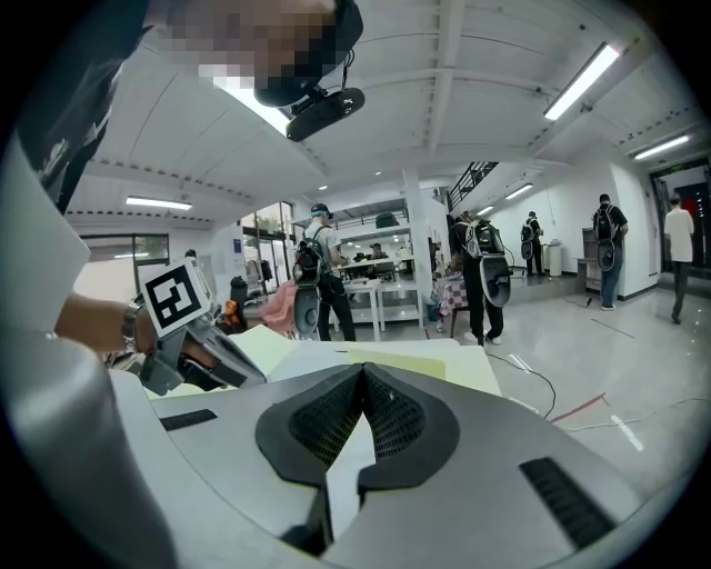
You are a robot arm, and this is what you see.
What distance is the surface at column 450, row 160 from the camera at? 227.4 centimetres
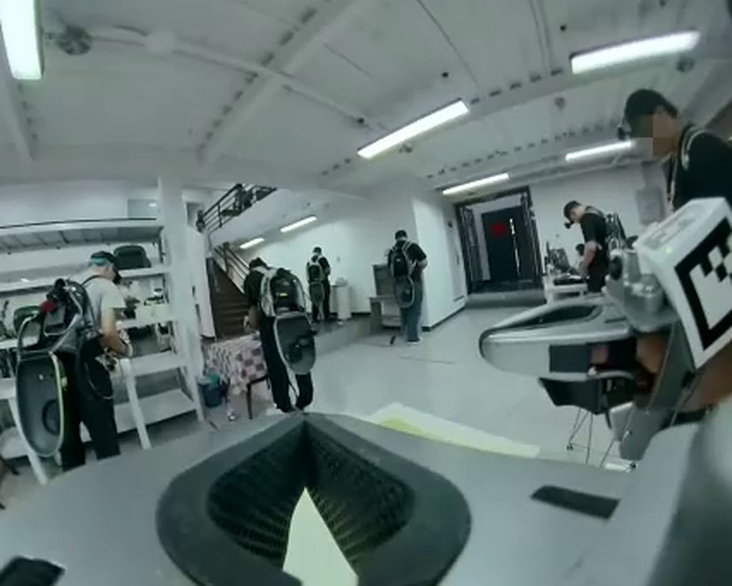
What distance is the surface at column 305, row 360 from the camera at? 185.7 centimetres
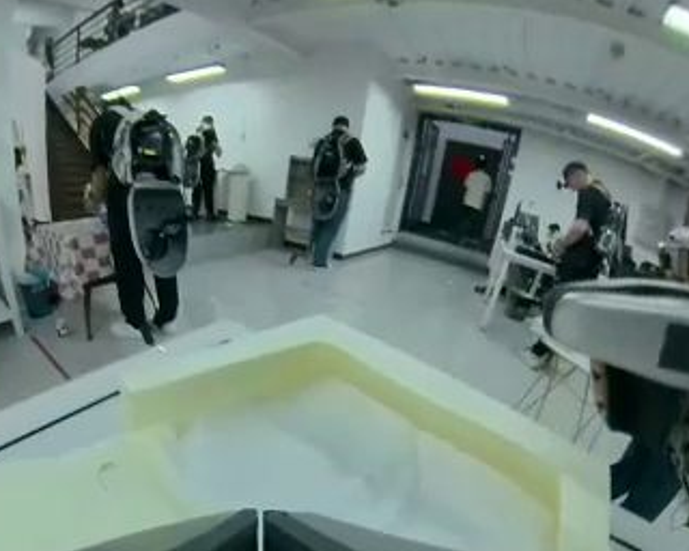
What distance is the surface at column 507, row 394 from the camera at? 217.5 centimetres
